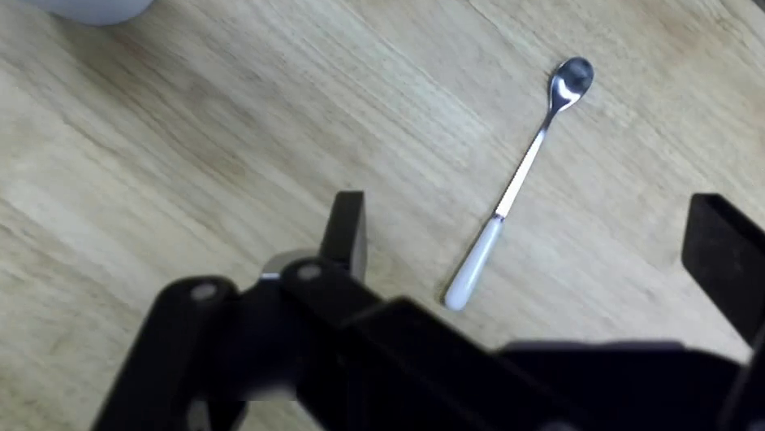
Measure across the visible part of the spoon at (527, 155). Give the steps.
Real span ≈ 17.9 cm
Opposite edges: (443, 304), (583, 58)
Span in pixels = √((583 − 443)² + (304 − 58)²) = 283 px
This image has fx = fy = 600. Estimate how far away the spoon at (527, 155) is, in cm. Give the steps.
Depth = focal length × real span ÷ span in pixels = 600 × 17.9 ÷ 283 = 38.0 cm
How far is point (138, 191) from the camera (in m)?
0.330
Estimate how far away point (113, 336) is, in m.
0.328
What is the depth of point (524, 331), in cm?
37.7
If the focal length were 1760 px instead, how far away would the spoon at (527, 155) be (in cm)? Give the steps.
Depth = focal length × real span ÷ span in pixels = 1760 × 17.9 ÷ 283 = 111.3 cm
